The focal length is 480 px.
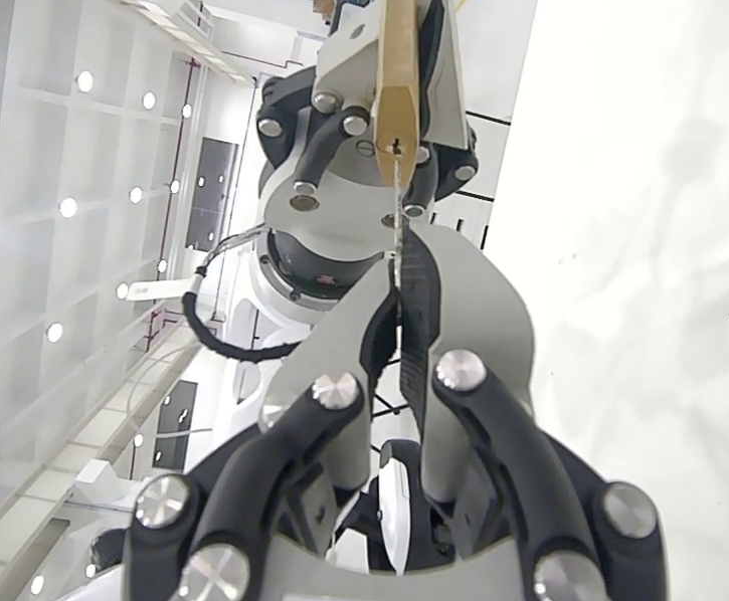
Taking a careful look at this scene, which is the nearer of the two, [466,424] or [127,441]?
[466,424]

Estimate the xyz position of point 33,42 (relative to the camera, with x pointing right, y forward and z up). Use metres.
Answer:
(-2.999, 4.127, 2.336)

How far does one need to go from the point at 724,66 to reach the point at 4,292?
5603 mm

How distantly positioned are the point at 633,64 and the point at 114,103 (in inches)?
246.70

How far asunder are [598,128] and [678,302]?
6.86 inches

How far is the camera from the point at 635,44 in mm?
333

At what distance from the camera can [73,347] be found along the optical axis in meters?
5.686

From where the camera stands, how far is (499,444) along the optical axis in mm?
76

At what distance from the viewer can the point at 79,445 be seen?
18.311ft

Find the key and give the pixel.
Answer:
[397,214]

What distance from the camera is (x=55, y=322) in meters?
5.306

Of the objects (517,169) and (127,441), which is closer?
(517,169)

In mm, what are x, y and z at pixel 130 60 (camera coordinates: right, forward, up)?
(-2735, 5457, 2836)

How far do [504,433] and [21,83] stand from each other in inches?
214.97

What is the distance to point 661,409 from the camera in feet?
0.904

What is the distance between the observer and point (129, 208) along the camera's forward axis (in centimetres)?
610.1

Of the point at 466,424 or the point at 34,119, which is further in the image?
the point at 34,119

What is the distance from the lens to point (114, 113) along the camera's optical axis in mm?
5388
